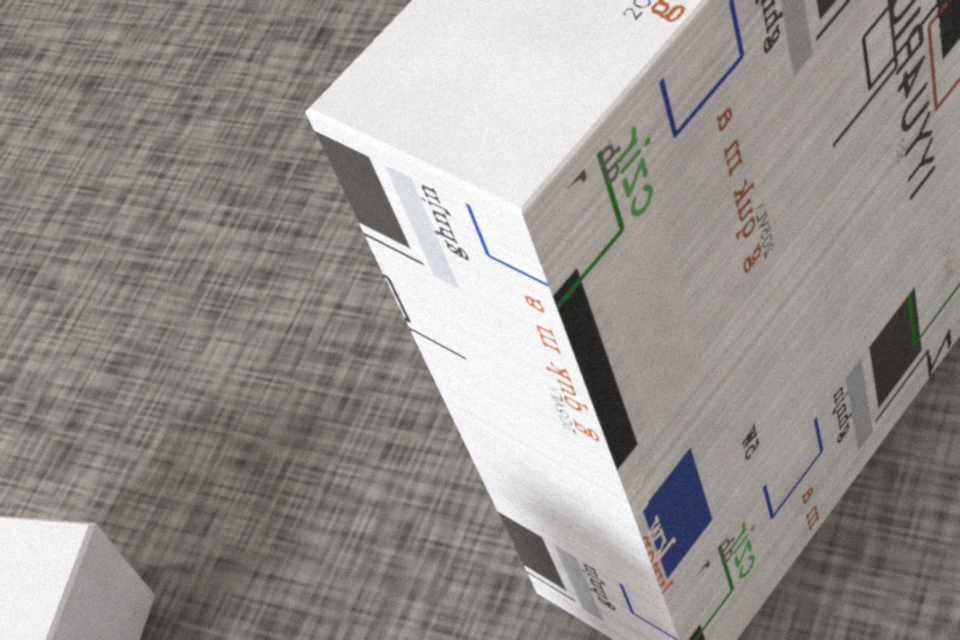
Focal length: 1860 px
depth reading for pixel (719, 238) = 417mm
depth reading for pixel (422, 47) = 384mm
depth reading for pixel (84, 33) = 751mm
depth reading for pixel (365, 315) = 627mm
